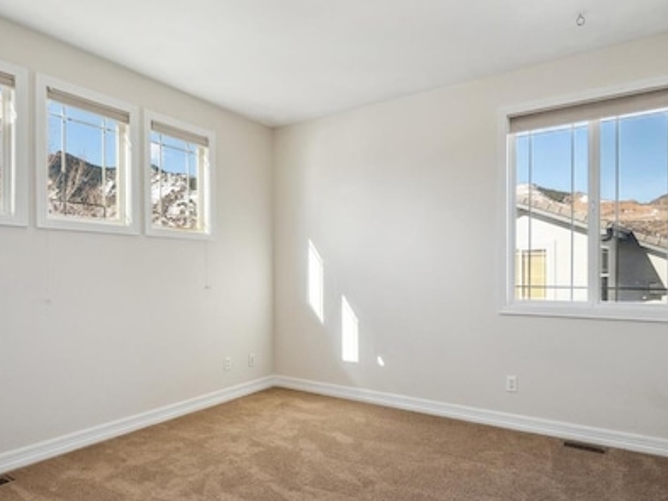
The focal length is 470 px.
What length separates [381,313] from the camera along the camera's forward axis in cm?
435

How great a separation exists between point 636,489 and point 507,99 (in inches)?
113

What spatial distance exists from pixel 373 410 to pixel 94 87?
344 cm

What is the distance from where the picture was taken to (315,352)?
4791 mm

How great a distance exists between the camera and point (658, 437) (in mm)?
3002

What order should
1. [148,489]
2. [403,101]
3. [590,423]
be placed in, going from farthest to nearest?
1. [403,101]
2. [590,423]
3. [148,489]

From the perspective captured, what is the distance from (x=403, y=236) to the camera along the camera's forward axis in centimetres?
426

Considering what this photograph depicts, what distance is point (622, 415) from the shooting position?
10.3ft

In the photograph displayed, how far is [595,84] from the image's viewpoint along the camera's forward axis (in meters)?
3.36

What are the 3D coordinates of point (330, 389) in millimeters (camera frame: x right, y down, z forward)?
(-23, 1400, 4639)

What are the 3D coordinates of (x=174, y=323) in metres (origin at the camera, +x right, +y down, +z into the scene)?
(-1.37, 0.64, 4.11)

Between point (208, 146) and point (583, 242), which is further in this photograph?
point (208, 146)

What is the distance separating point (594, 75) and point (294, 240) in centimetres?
306

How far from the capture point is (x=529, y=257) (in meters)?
3.68

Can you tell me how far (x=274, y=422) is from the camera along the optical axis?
385 cm

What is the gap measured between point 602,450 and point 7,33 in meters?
4.81

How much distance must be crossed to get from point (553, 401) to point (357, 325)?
72.3 inches

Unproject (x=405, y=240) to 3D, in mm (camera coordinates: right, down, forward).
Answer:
(660, -87, 4249)

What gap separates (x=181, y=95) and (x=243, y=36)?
4.04 ft

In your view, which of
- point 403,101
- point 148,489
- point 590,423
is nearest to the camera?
point 148,489

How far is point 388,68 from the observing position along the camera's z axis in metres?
3.74

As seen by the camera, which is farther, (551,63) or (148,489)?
(551,63)

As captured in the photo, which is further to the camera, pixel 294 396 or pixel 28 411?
pixel 294 396
